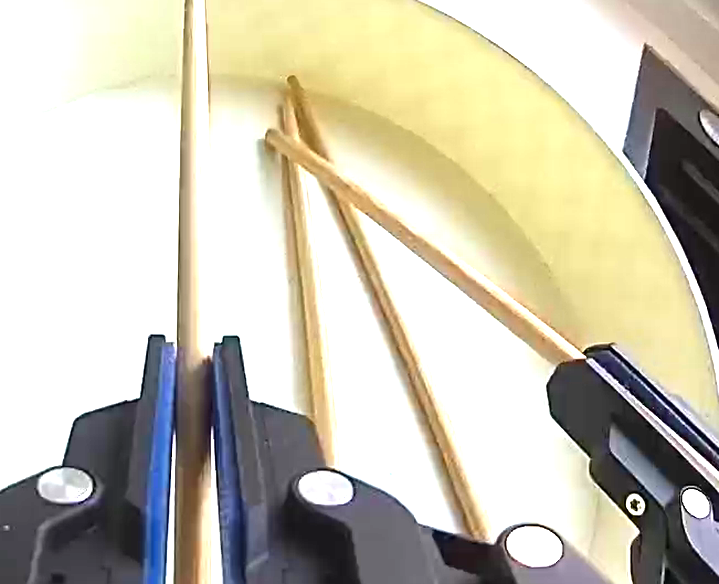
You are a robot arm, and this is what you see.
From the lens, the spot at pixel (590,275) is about 27.0 centimetres away.
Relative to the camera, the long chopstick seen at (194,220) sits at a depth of 13.7 centimetres.
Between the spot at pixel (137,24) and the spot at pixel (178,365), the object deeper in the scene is the spot at pixel (137,24).
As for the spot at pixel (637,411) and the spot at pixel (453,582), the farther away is the spot at pixel (637,411).
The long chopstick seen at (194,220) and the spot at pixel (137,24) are 11.5 centimetres apart.
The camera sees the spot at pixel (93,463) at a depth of 8.4 centimetres.
